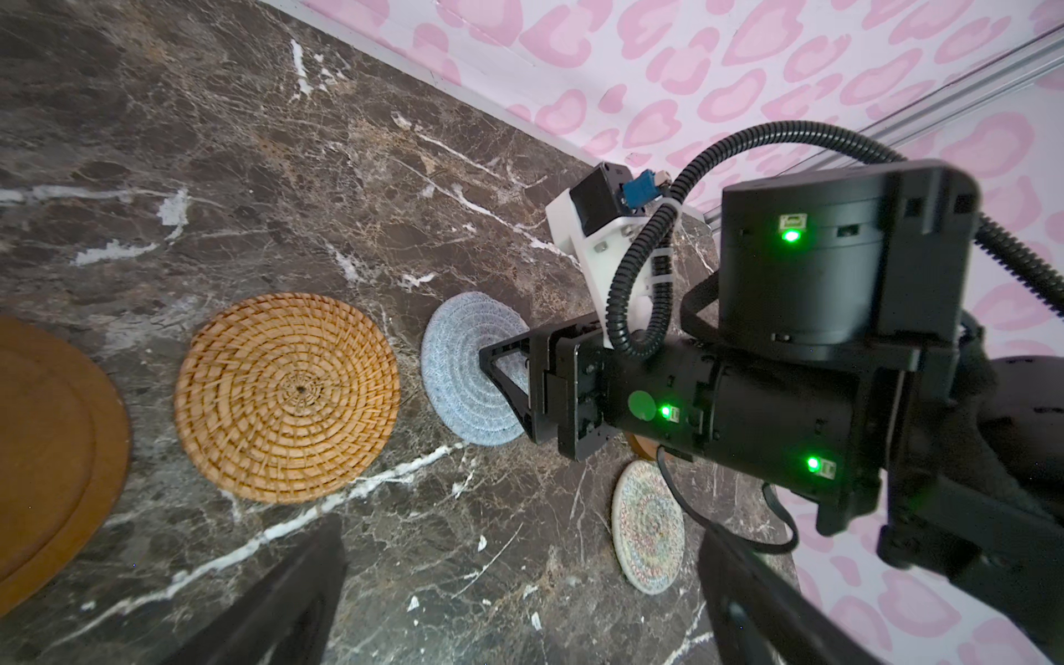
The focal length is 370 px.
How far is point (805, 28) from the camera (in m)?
0.370
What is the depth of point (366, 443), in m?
0.217
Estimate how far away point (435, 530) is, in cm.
23.4
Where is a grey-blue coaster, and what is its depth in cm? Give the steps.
Location: (471, 322)
Endpoints: (469, 441), (477, 292)
Apparent span = sqrt((477 - 469)^2 + (441 - 292)^2) = 149 px
Actual span ≈ 10.5 cm
Depth = focal length * actual span / apparent span = 370 * 10.5 / 149 = 26.1 cm
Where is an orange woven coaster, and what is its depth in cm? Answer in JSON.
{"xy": [286, 398], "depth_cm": 19.9}
